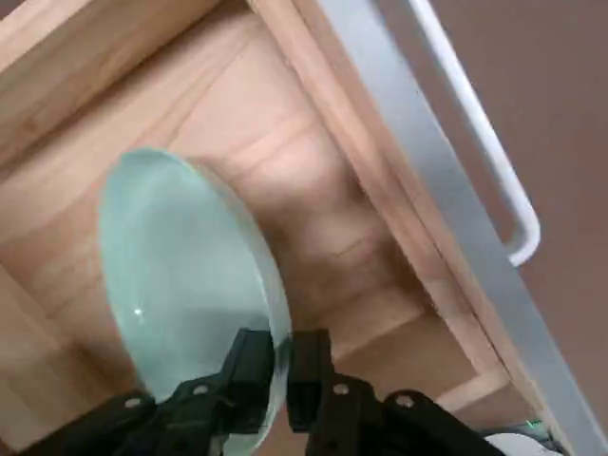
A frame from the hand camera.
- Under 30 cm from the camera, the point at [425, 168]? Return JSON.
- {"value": true}
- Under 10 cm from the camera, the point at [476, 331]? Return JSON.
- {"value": false}
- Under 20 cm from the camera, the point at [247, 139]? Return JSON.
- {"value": false}
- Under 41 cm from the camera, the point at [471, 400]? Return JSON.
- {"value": true}
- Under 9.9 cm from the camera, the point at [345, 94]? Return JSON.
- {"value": false}
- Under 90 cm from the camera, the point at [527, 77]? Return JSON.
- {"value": true}
